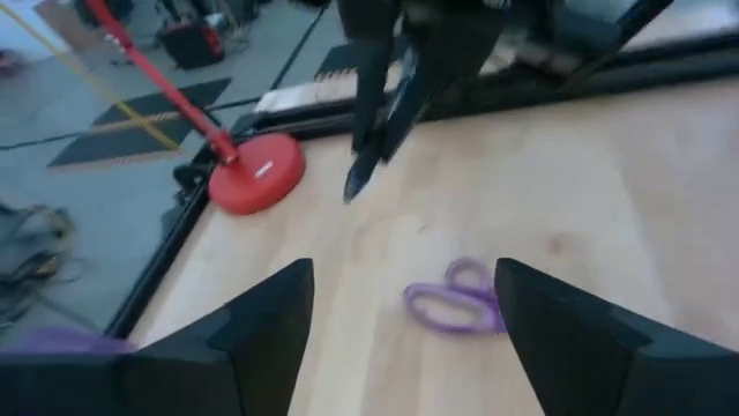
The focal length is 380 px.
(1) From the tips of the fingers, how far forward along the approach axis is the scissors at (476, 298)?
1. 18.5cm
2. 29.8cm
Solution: 1
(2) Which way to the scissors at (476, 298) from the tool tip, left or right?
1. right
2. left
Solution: 1
